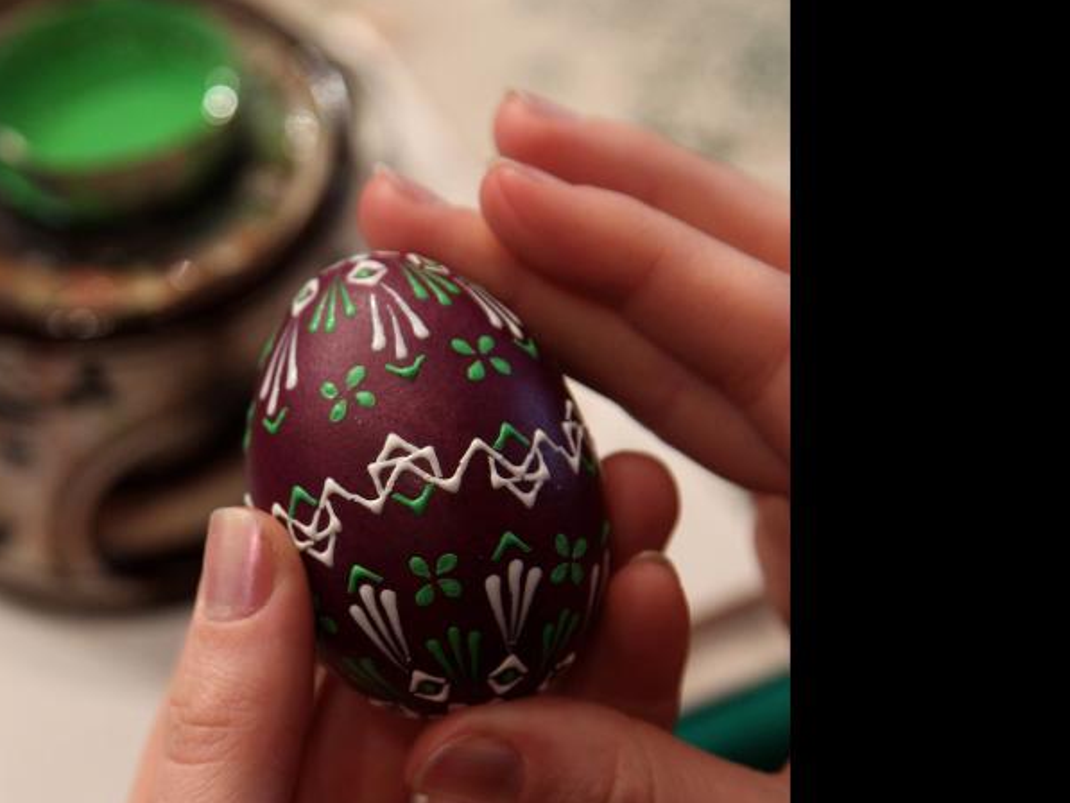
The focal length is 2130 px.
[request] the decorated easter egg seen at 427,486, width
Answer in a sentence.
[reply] That'd be about 37 mm.
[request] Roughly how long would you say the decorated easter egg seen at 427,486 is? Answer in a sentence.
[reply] It's 56 mm long.
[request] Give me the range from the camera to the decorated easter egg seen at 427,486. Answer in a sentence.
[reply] It's 252 mm away.
